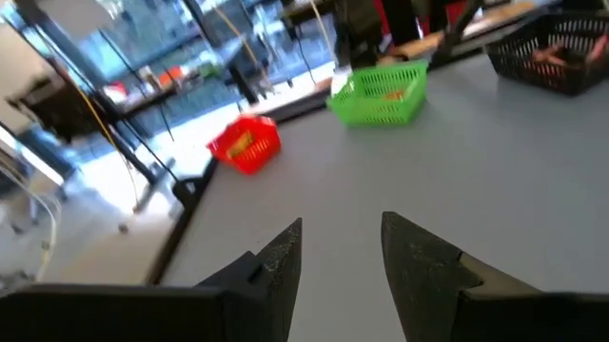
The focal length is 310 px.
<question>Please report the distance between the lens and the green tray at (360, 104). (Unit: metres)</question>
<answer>The range from the camera to the green tray at (360, 104) is 0.516 metres.</answer>
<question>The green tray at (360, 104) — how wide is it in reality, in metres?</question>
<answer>The green tray at (360, 104) is approximately 0.157 metres in width.</answer>
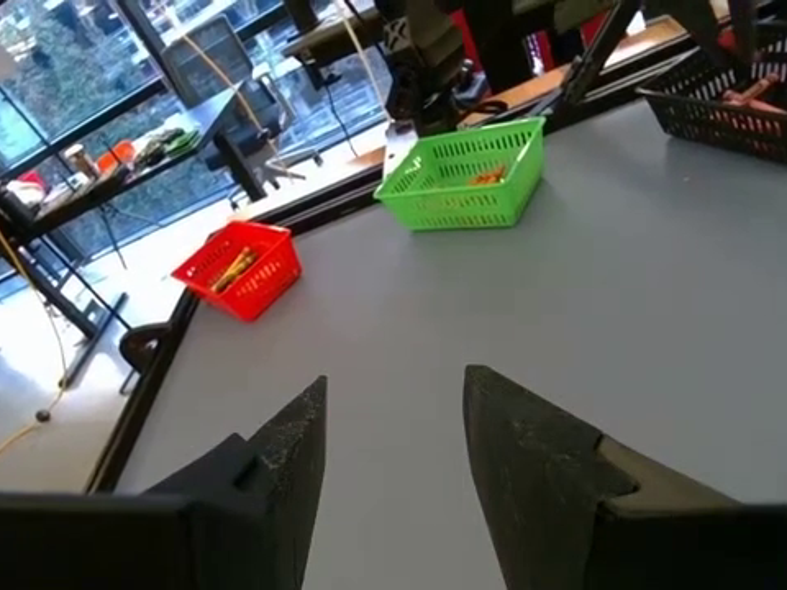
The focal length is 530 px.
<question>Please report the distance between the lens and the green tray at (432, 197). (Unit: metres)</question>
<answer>The range from the camera to the green tray at (432, 197) is 0.526 metres.</answer>
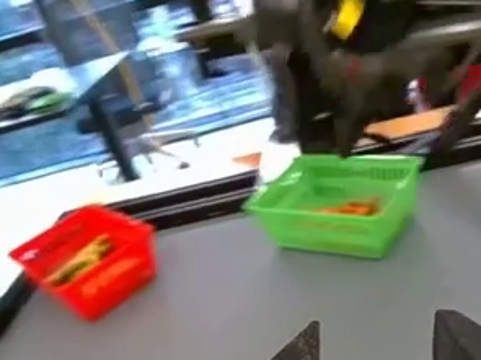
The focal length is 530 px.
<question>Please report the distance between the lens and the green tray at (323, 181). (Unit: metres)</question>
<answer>The range from the camera to the green tray at (323, 181) is 0.602 metres.</answer>
